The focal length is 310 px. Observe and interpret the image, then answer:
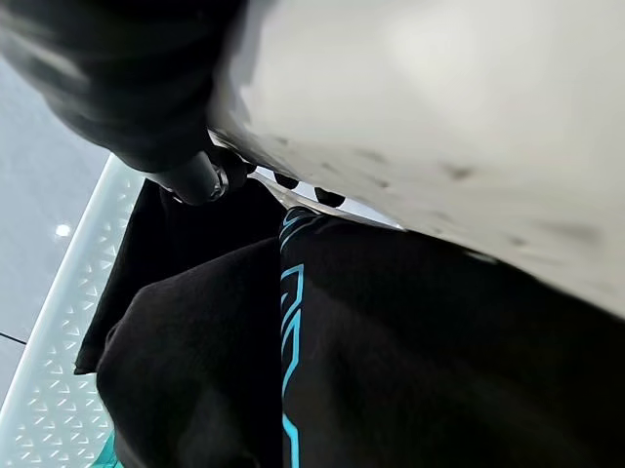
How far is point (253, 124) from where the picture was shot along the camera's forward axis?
73 mm

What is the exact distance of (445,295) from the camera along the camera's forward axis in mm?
76

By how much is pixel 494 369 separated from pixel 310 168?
0.061 metres

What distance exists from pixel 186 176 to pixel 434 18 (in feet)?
0.266

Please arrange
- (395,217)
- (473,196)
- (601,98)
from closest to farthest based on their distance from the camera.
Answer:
(601,98) → (473,196) → (395,217)

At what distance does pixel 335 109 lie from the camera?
0.064m

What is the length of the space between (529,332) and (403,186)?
0.042 m

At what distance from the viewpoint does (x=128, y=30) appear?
52 mm

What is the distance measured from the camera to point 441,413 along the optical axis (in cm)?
6.7

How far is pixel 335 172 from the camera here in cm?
7.2

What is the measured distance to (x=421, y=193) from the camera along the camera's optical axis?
6.1cm

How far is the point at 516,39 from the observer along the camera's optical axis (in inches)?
1.18

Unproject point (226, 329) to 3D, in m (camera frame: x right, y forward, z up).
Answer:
(-0.025, 0.108, -0.028)

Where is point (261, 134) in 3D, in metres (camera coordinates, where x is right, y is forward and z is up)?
(-0.009, 0.074, 0.028)

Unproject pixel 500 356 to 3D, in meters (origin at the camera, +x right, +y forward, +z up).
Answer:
(0.043, 0.066, -0.023)

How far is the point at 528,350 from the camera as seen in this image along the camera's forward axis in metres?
0.064

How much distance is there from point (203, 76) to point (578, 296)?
0.303ft

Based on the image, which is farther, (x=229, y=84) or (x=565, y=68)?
(x=229, y=84)

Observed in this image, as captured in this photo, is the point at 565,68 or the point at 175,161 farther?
the point at 175,161

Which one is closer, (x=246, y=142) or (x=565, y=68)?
(x=565, y=68)

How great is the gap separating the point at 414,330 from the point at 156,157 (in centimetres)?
8.3

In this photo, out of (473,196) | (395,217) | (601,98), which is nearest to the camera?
(601,98)

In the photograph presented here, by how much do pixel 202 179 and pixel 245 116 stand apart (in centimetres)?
3.5
